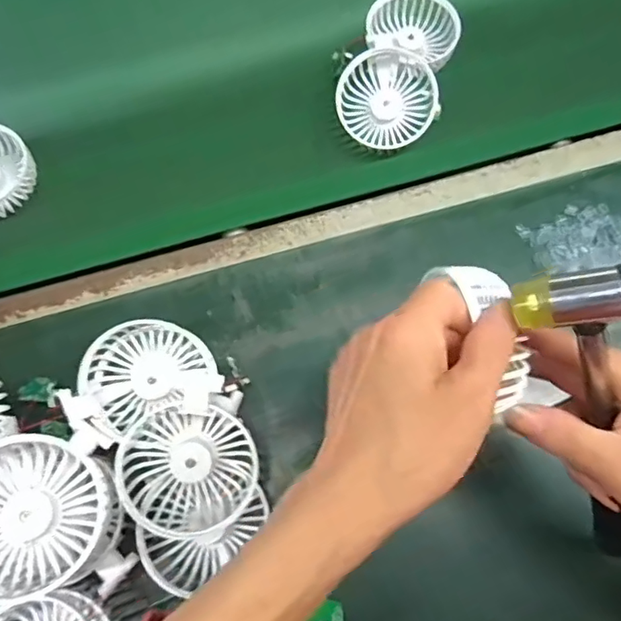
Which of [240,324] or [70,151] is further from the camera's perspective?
[70,151]

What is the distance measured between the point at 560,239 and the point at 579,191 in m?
0.05

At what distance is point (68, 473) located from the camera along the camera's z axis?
339 mm

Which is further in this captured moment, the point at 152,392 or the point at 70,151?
the point at 70,151

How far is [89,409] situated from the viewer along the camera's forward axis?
36.1 centimetres

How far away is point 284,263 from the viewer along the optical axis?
0.45 m

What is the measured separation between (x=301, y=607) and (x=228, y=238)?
318 millimetres

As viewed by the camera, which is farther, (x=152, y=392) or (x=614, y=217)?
(x=614, y=217)

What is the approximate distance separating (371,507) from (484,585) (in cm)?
28.7

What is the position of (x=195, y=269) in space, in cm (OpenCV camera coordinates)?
(-9.9, -3.5, 45.5)

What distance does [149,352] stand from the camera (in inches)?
15.28

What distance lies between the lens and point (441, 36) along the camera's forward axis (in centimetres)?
52.8

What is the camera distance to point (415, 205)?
0.48 meters

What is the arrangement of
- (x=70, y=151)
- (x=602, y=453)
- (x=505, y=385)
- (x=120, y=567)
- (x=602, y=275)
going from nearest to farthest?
(x=602, y=275)
(x=602, y=453)
(x=505, y=385)
(x=120, y=567)
(x=70, y=151)

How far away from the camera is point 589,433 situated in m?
0.26

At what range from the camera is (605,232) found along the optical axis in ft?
1.51

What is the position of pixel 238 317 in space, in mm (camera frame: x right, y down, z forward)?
(-60, 6, 438)

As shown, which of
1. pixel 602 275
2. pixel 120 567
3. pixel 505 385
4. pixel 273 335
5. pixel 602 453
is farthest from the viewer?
pixel 273 335

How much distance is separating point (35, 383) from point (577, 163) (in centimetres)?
51.6

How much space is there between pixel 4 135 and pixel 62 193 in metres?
0.07

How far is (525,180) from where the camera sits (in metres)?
0.49

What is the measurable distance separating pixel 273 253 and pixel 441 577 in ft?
1.01

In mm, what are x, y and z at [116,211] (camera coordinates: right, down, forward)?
(-209, -107, 568)
